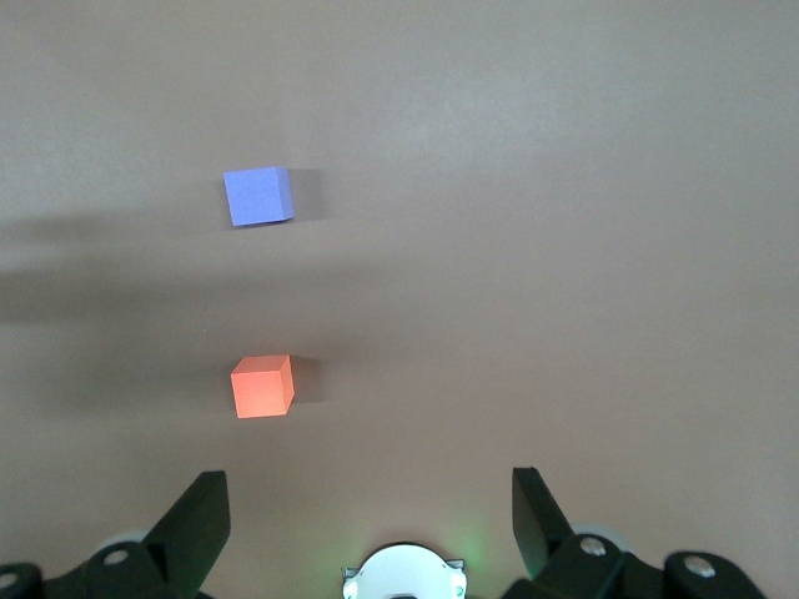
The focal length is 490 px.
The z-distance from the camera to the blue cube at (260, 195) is 54.1 cm.
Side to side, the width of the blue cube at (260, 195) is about 7.0 cm.
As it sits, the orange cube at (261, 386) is 6.1 cm tall.
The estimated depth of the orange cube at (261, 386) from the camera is 59.8 cm.
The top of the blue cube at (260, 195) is 6.1 cm above the work surface.
